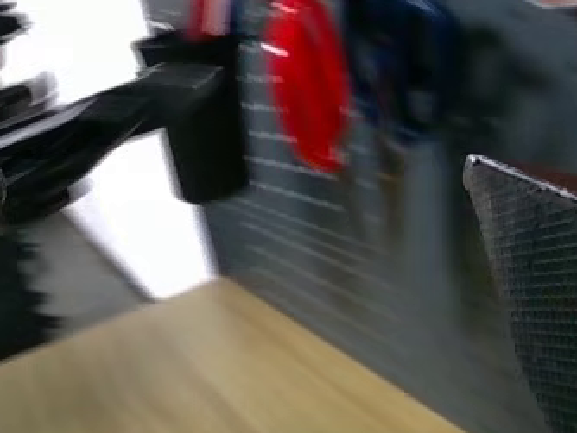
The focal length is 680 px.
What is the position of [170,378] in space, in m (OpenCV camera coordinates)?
(-0.107, 0.145, 0.623)

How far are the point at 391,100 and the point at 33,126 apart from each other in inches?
7.01

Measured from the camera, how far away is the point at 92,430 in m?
0.57

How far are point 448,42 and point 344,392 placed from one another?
30.7 centimetres

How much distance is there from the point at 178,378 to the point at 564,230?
1.859 feet

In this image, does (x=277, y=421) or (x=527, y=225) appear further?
(x=277, y=421)

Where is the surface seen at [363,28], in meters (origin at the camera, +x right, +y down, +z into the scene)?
(0.038, -0.095, 0.346)

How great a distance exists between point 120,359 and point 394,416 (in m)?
0.29

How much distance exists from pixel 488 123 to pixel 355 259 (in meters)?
0.21

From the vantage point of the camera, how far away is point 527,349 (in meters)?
0.10

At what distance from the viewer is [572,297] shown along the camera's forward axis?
3.42 inches

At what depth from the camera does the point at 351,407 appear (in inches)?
20.77

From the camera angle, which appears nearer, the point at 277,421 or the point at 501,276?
the point at 501,276

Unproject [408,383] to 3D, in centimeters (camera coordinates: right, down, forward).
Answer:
(8.3, 11.7, 51.9)

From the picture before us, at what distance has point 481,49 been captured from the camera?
0.32m

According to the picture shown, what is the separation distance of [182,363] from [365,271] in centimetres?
22.3

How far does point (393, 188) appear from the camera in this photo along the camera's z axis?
16.92 inches

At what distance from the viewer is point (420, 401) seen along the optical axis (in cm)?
51.4

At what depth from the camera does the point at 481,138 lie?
1.119 ft

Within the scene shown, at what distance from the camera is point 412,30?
1.096ft
